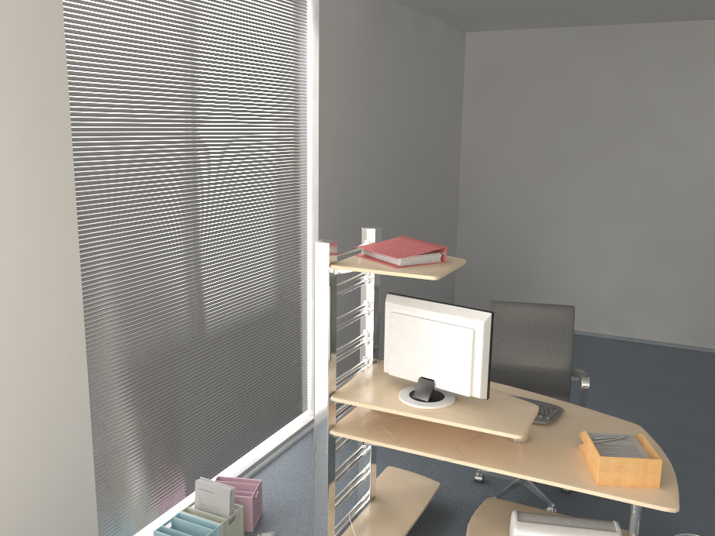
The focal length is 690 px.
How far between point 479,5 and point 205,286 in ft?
10.9

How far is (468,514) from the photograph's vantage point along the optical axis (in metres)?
3.71

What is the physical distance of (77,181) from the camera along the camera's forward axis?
280cm

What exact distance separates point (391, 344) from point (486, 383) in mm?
462

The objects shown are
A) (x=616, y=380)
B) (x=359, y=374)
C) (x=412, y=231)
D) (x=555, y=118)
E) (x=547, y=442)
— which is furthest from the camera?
(x=555, y=118)

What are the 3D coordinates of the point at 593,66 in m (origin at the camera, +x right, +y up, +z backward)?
(2.23, 1.91, -6.52)

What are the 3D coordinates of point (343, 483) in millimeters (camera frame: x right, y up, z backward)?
(-84, -1258, -4010)

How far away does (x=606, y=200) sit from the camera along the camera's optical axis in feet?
21.9

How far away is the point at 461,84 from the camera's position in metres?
7.02

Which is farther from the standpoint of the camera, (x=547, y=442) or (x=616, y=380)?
(x=616, y=380)

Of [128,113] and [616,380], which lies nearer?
[128,113]

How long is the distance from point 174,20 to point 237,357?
1.85 m

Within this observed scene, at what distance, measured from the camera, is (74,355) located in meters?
2.78

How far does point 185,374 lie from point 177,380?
0.06m

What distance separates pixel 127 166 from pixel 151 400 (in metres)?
1.14

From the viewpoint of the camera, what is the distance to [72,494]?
2849 millimetres

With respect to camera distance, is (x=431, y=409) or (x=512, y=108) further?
(x=512, y=108)

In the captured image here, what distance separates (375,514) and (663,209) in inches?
176

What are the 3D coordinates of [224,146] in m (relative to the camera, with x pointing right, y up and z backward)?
(-0.71, 0.65, -3.67)

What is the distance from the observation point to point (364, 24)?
488 centimetres

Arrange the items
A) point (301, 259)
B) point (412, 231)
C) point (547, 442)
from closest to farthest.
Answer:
point (547, 442)
point (301, 259)
point (412, 231)

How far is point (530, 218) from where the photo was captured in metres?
7.03

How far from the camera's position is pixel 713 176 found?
20.5 feet
